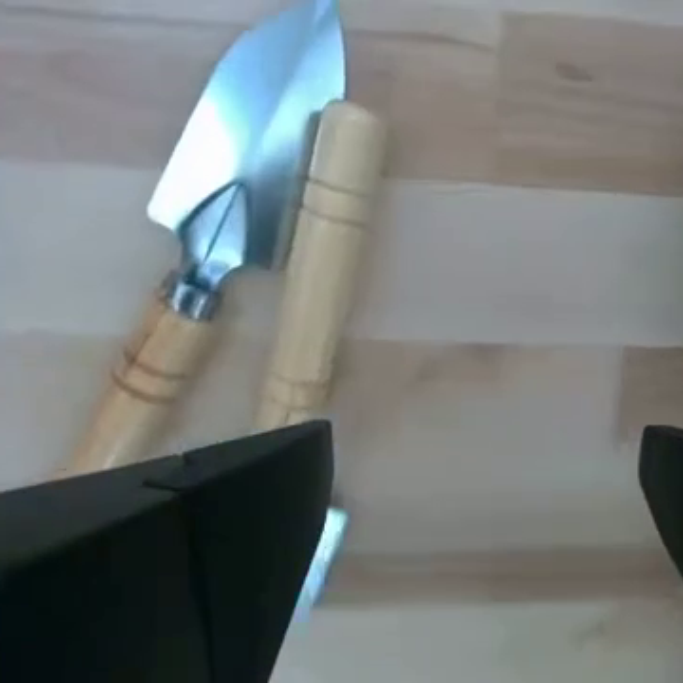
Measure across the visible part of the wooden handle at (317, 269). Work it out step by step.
True size ≈ 1.7 cm
Edges: (290, 263), (354, 278)
Size in pixels = sqrt((354 - 290)^2 + (278 - 263)^2) = 66 px
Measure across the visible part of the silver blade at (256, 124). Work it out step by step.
True size ≈ 2.7 cm
Edges: (200, 98), (305, 147)
Size in pixels = sqrt((305 - 200)^2 + (147 - 98)^2) = 116 px
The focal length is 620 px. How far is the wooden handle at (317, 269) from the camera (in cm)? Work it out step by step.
Depth = focal length * true size / size in pixels = 620 * 1.7 / 66 = 16.0 cm
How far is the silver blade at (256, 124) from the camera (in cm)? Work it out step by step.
Depth = focal length * true size / size in pixels = 620 * 2.7 / 116 = 14.4 cm
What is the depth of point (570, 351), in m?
0.176
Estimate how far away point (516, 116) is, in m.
0.158
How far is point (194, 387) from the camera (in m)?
0.167
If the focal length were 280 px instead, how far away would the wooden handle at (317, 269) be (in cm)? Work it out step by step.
Depth = focal length * true size / size in pixels = 280 * 1.7 / 66 = 7.2 cm
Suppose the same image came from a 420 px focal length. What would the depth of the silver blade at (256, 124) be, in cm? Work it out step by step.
Depth = focal length * true size / size in pixels = 420 * 2.7 / 116 = 9.8 cm
